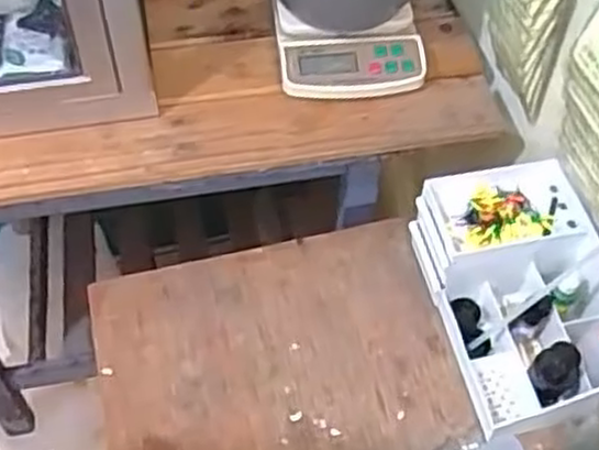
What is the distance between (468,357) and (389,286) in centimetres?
10.5

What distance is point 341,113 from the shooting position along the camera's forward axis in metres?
0.832

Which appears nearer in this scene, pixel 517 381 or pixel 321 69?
pixel 517 381

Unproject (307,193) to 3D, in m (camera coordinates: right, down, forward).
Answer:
(0.015, -0.060, 1.449)

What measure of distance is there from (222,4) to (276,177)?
0.228 m

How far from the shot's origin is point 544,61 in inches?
30.21

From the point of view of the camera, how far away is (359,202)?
931 millimetres

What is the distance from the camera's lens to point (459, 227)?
2.489 feet

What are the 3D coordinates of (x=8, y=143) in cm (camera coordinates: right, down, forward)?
(-28.9, -8.3, 80.9)

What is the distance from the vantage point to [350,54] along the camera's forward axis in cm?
83.6

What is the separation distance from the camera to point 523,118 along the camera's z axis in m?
0.861

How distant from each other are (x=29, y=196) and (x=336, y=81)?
329 millimetres

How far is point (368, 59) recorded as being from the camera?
2.737 feet

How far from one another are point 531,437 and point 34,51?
597 millimetres

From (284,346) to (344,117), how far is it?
242 mm

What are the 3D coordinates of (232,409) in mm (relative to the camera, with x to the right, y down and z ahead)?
(-59, 165, 741)

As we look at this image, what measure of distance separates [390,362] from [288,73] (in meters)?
0.316

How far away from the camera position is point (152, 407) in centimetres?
75.6

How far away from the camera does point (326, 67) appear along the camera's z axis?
33.03 inches
